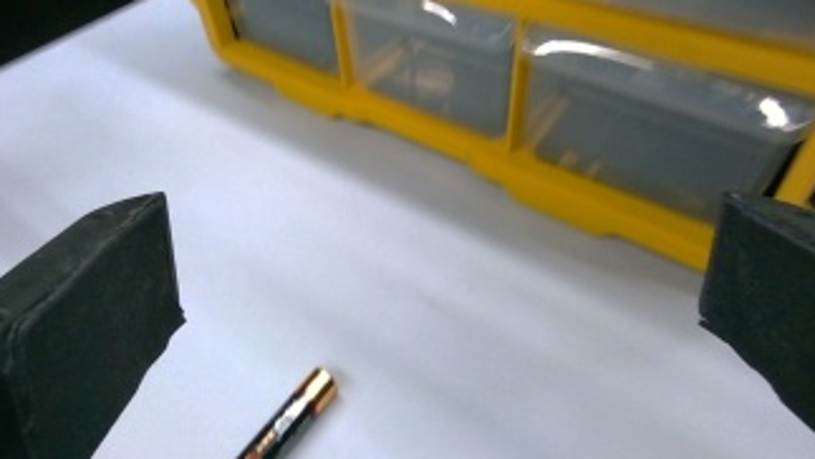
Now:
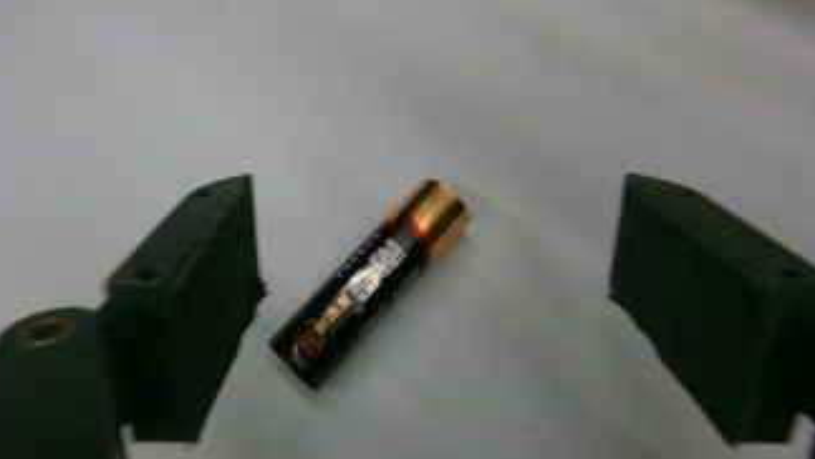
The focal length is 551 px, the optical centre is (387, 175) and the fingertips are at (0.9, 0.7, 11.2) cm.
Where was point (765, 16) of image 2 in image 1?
[507, 257]
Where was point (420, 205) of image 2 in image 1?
[311, 382]
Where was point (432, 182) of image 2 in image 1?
[318, 369]
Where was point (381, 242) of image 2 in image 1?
[291, 403]
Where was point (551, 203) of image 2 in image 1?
[387, 374]
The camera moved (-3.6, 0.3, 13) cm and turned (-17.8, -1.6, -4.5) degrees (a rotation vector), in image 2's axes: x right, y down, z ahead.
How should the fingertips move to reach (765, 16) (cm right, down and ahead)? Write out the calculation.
Match in image 1: (507, 257)
Lens distortion: small
With the camera's turn undone = (507, 257) rotated by (17.8, 1.6, 4.5) degrees = (523, 94)
Shift in x = 523 - 765 = -242 px
Pixels from centre = 523 - 387 = 136 px
Depth = (focal length * move right - pixels from centre * move ahead) / shift = (551 * (-3.6) - 136 * 13) / (-242) = (-1983.6 - 1768) / (-242) = -3751.6 / (-242) = 15.5 cm
Right of the camera: about 10.8 cm
Down from the camera: about -4.5 cm
Offset = (right, down, depth) - fingertips = (10.8, -4.5, 15.5) - (0.9, 0.7, 11.2) = (9.9, -5.2, 4.3) cm
Is that point where the fingertips would close? no
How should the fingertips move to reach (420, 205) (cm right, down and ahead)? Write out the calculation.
Match in image 1: (311, 382)
Lens distortion: small
With the camera's turn undone = (311, 382) rotated by (17.8, 1.6, 4.5) degrees = (322, 196)
Shift in x = 322 - 420 = -98 px
Pixels from centre = 322 - 387 = -65 px
Depth = (focal length * move right - pixels from centre * move ahead) / shift = (551 * (-3.6) - (-65) * 13) / (-98) = (-1983.6 - (-845)) / (-98) = -1138.6 / (-98) = 11.6 cm
Right of the camera = (x - centre x) * depth / focal length = (420 - 387) * 11.6 / 551 = 0.7 cm
Down from the camera = (y - centre y) * depth / focal length = (205 - 175) * 11.6 / 551 = 0.6 cm
Offset = (right, down, depth) - fingertips = (0.7, 0.6, 11.6) - (0.9, 0.7, 11.2) = (-0.2, -0.1, 0.4) cm
Is that point where the fingertips would close? yes
